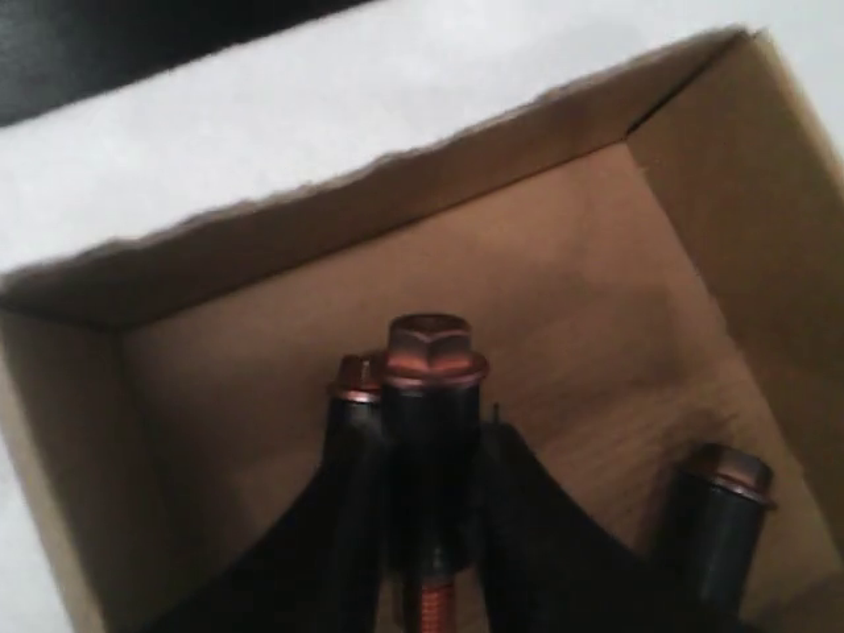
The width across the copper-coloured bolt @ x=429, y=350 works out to 0.6 inches.
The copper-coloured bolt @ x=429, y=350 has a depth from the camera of 4.1 inches.
